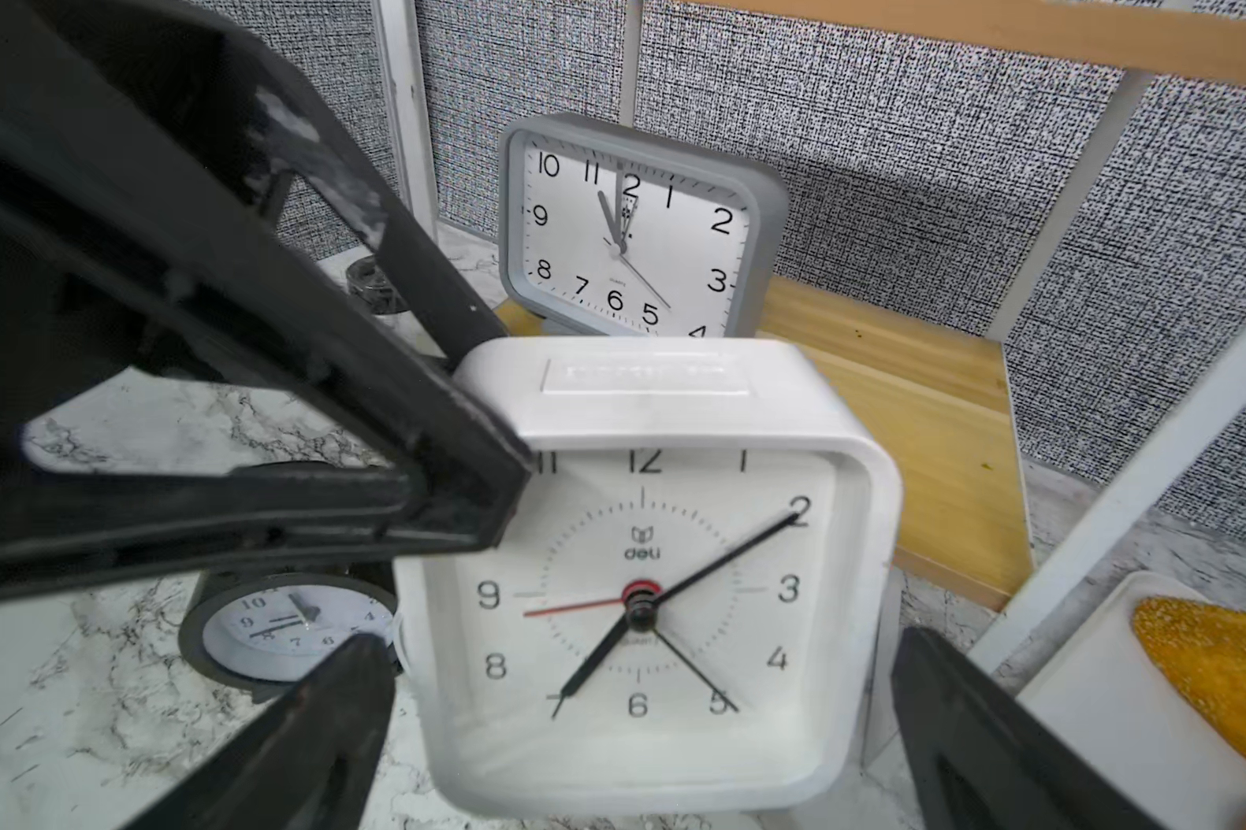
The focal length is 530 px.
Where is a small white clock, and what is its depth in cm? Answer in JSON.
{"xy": [638, 657], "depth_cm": 10.9}
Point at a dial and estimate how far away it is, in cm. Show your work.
Pixel: (633, 236)
Endpoints: (601, 316), (644, 165)
Span in the image = √((644 − 601)² + (316 − 165)²) = 157 px
True span ≈ 8.2 cm
Depth = focal length × true span ÷ span in the image = 530 × 8.2 ÷ 157 = 27.7 cm
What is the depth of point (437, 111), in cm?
79.3
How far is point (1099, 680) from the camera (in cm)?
34.7
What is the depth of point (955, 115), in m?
0.470
